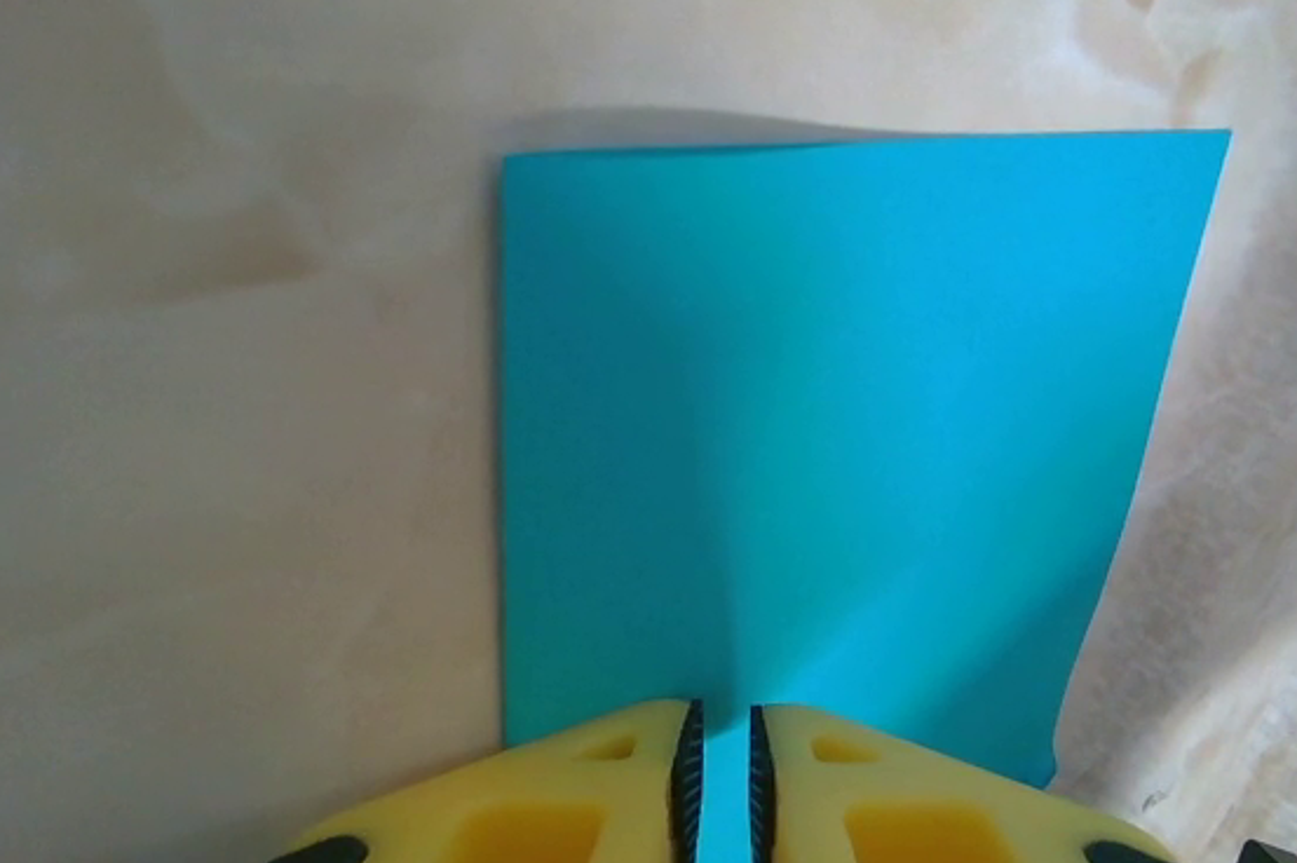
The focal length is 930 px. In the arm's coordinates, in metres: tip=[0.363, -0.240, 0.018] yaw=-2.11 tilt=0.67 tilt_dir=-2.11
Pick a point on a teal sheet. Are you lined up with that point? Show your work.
Teal sheet: pixel (833, 388)
Where the gripper would land if it went straight down: (707, 729)
Offset right in the picture: about 0.015 m
Offset up in the picture: about 0.036 m
Picture right, in the arm's axes = (cos(yaw), sin(yaw)) = (cos(-2.11), sin(-2.11)) = (-0.513, -0.858)
Picture up, in the arm's axes = (-sin(yaw), cos(yaw)) = (0.858, -0.513)
Move = offset right * picture right + offset up * picture up = 0.015 * (-0.513, -0.858) + 0.036 * (0.858, -0.513) = (0.023, -0.031) m
Goal = tip + move = (0.363, -0.240) + (0.023, -0.031) = (0.386, -0.271) m
Length of the move = sqrt(0.023^2 + (-0.031)^2) = 0.039 m
Lined up (within 0.02 m)? 0.039 >= 0.02, so no
